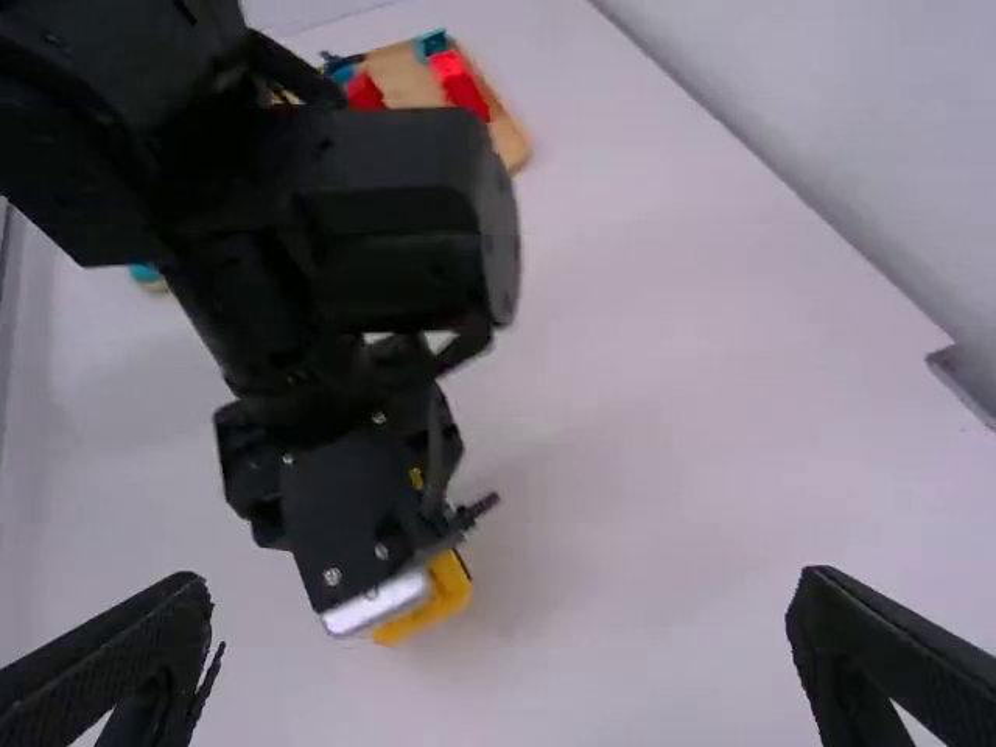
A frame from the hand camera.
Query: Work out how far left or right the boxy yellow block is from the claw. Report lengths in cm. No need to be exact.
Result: left by 3 cm
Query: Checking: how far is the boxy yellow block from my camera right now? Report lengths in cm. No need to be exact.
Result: around 32 cm
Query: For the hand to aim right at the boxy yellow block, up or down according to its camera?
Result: down
